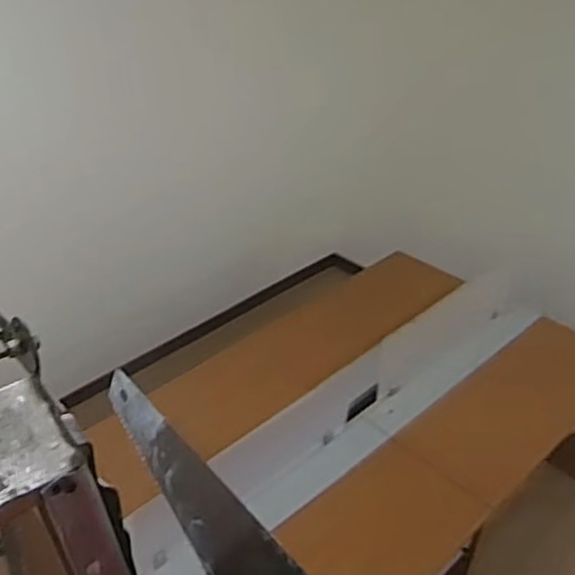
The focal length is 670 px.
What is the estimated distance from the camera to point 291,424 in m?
2.515

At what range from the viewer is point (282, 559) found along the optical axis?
53.6cm

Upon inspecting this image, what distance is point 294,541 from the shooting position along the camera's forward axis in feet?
7.695

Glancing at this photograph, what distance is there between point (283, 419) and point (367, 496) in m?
0.382

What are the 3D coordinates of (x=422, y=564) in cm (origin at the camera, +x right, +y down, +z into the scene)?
(39.5, 85.2, 227.5)

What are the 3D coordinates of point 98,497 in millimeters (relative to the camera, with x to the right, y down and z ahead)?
(-137, 150, 479)

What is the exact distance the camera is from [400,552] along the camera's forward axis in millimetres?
2287

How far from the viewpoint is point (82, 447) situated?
0.457 meters

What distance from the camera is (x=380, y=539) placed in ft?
7.594

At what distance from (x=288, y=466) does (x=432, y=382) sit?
0.694 meters

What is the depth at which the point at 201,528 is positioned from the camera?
1.978ft

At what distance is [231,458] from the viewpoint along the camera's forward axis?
2454mm

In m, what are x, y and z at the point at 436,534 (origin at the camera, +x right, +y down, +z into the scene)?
(0.444, 0.770, 2.307)

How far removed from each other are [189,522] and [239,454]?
1.887 metres

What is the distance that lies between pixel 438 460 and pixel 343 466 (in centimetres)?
50.6

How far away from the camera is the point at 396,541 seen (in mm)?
2300

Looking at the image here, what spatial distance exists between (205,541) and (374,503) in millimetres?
1858

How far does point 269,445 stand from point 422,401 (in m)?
0.651
